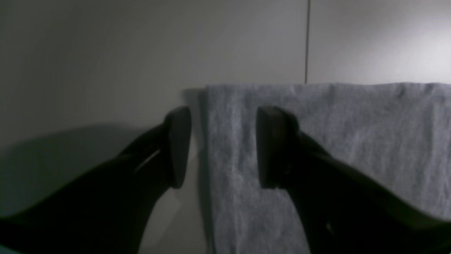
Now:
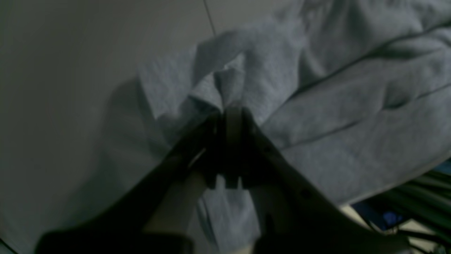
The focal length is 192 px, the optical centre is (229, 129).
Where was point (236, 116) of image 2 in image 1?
moved
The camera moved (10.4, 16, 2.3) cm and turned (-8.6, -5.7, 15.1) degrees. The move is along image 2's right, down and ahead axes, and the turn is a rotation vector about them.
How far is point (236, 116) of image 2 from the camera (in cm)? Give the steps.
Match in image 1: it moved, so can't triangulate
Estimated depth ≈ 9.6 cm
